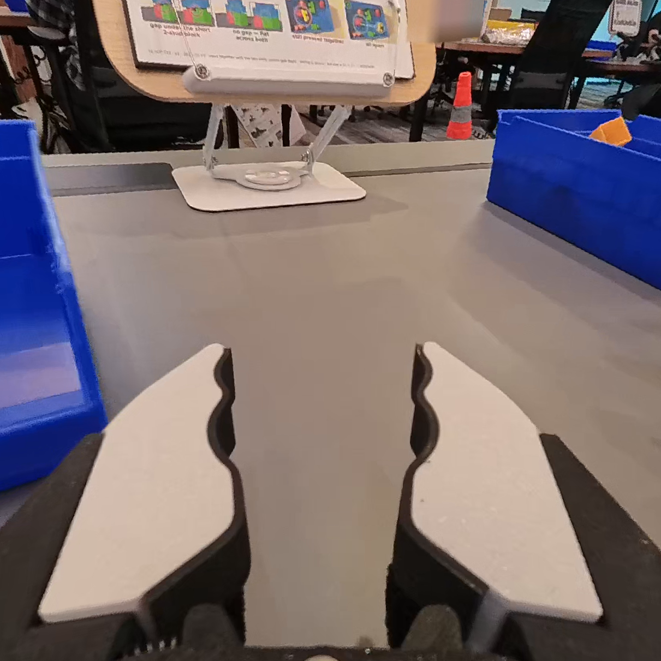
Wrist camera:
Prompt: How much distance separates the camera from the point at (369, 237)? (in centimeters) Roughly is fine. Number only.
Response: 48

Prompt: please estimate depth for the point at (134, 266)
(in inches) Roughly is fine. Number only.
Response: 16

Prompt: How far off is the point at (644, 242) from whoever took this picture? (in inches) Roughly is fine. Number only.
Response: 17

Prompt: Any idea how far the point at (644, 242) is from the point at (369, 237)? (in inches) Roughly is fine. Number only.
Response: 10

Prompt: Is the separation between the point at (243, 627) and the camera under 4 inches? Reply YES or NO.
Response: NO

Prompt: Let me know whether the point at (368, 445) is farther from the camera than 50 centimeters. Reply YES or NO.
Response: NO

